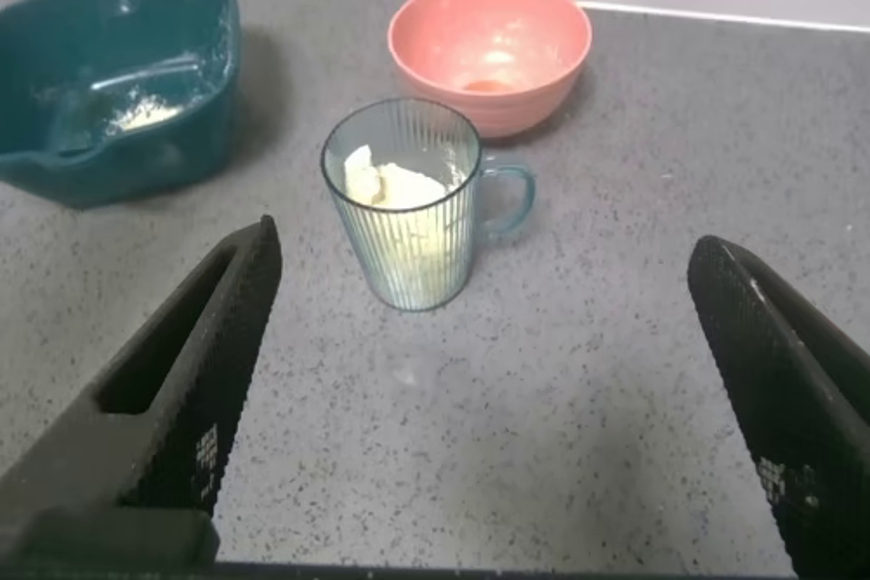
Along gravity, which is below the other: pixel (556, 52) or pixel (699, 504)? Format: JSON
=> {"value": "pixel (699, 504)"}
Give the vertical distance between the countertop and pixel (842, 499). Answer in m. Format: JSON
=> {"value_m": 0.235}
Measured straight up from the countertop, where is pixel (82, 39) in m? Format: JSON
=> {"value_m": 0.054}
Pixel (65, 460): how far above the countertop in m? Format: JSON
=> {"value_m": 0.250}
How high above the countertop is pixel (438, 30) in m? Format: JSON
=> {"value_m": 0.048}
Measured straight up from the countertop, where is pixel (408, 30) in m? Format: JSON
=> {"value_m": 0.063}
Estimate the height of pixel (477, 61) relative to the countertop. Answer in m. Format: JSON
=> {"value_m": 0.021}
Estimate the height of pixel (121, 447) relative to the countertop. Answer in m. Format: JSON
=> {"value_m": 0.249}
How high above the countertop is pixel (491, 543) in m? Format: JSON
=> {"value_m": 0.000}
